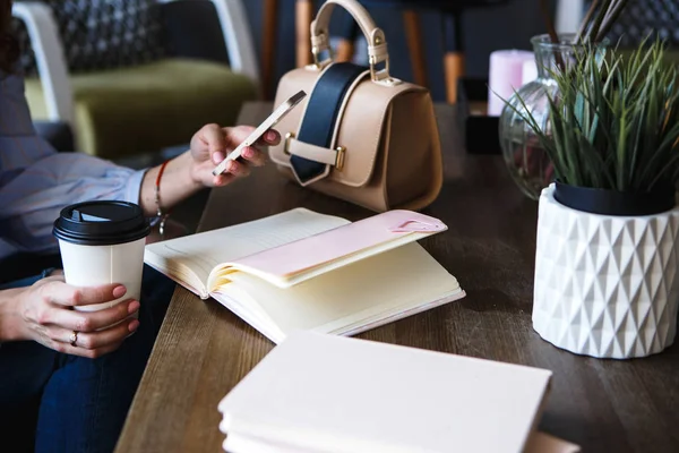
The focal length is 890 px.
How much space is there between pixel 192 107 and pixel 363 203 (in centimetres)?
188

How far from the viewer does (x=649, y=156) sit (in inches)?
27.2

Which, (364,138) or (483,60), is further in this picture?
(483,60)

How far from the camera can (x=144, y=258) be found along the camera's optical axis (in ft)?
2.99

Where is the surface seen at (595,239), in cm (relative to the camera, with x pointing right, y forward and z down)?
(20, 70, 1)

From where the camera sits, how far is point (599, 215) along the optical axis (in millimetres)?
697

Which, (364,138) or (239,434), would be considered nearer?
(239,434)

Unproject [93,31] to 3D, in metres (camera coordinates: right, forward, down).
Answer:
(-0.86, 3.09, -0.68)

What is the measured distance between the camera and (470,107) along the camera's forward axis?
163cm

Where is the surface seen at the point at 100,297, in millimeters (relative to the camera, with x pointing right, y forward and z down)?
(-215, 798, 63)

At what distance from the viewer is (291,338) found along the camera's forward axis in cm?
67

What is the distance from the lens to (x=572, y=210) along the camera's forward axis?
713 millimetres

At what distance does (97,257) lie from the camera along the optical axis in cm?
79

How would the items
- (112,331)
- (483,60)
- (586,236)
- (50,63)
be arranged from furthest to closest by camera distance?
(483,60) > (50,63) > (112,331) > (586,236)

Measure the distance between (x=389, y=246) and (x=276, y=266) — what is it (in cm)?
11

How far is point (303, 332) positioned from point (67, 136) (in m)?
1.40

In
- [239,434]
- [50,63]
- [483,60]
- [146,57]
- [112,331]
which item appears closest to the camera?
[239,434]

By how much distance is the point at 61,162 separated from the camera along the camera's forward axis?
49.8 inches

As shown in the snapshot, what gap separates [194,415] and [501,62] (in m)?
0.98

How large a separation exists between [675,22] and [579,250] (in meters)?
2.82

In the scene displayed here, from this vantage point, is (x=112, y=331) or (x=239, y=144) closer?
(x=112, y=331)

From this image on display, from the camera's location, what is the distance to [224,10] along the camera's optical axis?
3.15m

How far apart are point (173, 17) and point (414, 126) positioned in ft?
8.67
